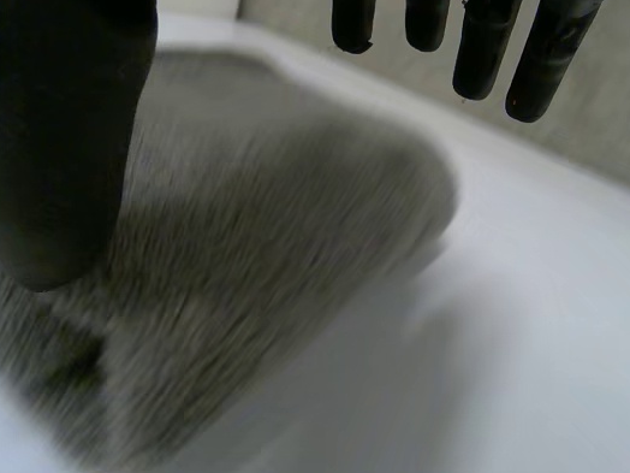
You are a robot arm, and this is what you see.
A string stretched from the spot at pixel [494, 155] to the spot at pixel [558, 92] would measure 0.128 meters.
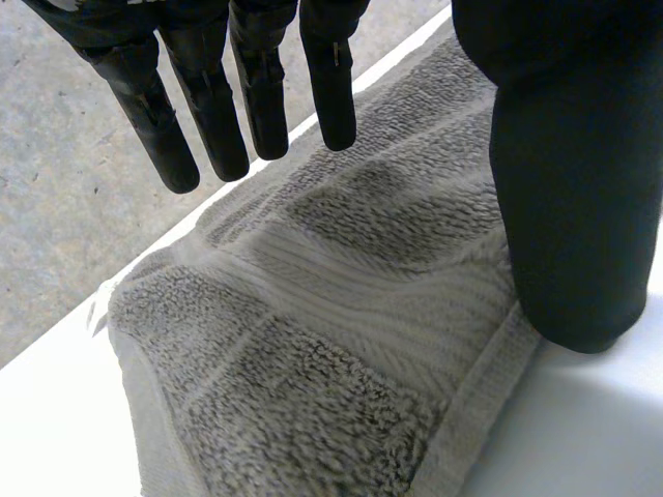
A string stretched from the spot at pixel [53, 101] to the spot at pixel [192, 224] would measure 0.219 meters.
